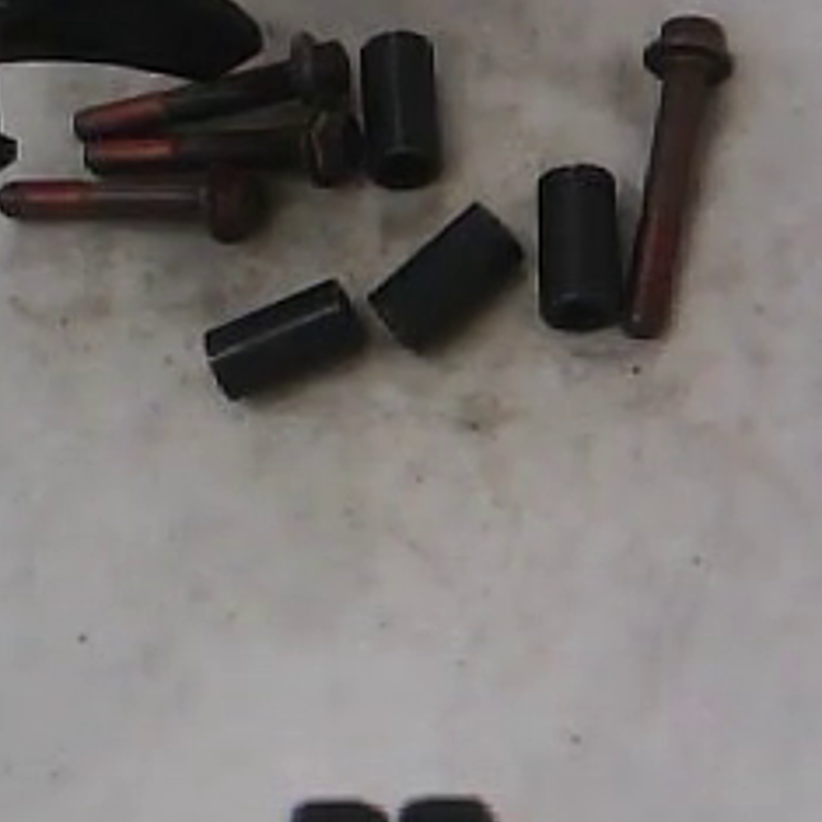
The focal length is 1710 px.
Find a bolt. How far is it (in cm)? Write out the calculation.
Pixel: (694, 61)
Edges: (668, 322), (692, 19)
Size in pixels = √((692 − 668)² + (322 − 19)²) = 304 px
Physical size ≈ 6.9 cm
Distance from the camera = focal length × physical size ÷ size in pixels = 1710 × 6.9 ÷ 304 = 38.8 cm
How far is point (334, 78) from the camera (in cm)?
41.8
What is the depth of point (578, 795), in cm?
34.9
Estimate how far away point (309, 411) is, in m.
0.400
